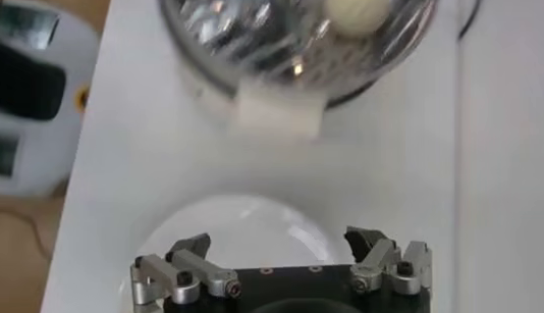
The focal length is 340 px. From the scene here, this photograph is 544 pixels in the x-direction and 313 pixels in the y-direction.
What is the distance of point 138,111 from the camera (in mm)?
478

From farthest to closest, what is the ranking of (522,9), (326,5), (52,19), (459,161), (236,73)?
1. (52,19)
2. (459,161)
3. (522,9)
4. (326,5)
5. (236,73)

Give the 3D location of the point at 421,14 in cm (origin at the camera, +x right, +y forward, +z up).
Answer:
(15.5, 35.4, 14.7)

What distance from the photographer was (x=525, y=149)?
476mm

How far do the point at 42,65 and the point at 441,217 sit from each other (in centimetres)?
103.7

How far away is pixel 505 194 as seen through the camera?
494 millimetres

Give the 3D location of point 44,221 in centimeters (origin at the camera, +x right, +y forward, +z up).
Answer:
(-74.3, 105.9, -21.3)

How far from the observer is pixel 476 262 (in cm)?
52.2

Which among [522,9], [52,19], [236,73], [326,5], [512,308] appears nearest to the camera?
[236,73]

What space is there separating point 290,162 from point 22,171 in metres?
0.789

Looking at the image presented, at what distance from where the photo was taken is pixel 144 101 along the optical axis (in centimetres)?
48.2

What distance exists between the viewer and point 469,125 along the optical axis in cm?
58.5

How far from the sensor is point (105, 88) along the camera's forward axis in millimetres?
473

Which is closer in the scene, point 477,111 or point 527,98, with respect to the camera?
point 527,98

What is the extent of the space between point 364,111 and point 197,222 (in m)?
0.323

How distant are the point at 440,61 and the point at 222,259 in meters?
0.507

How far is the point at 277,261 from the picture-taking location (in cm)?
48.2

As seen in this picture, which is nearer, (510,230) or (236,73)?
(236,73)

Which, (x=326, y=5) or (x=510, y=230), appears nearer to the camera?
(x=326, y=5)

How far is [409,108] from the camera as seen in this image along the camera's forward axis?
0.589 m

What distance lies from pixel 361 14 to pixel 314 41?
0.057 m

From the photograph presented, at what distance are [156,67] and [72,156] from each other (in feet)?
1.893

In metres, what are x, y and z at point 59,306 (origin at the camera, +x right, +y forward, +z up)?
(-0.273, 0.416, -0.192)
